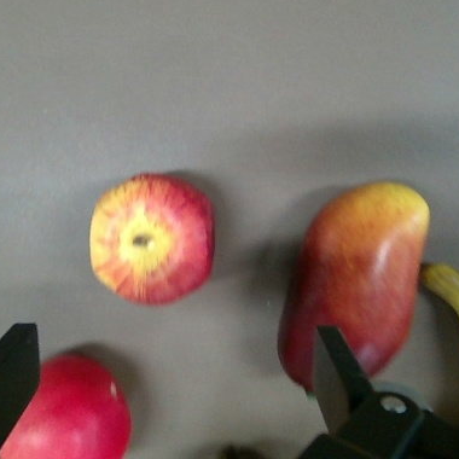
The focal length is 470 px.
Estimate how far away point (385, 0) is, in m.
0.28
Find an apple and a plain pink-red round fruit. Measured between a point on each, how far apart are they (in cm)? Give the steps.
Apple: at (151, 234), depth ≈ 23.5 cm
Plain pink-red round fruit: at (76, 417), depth ≈ 24.5 cm
Gap across the image ≈ 10.6 cm
Depth gap = 24.5 - 23.5 = 1.0 cm
Total distance = √(gap across the image² + depth gap²) = √(10.6² + 1.0²) = 10.6 cm
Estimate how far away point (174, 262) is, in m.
0.23
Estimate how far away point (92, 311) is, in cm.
30.1
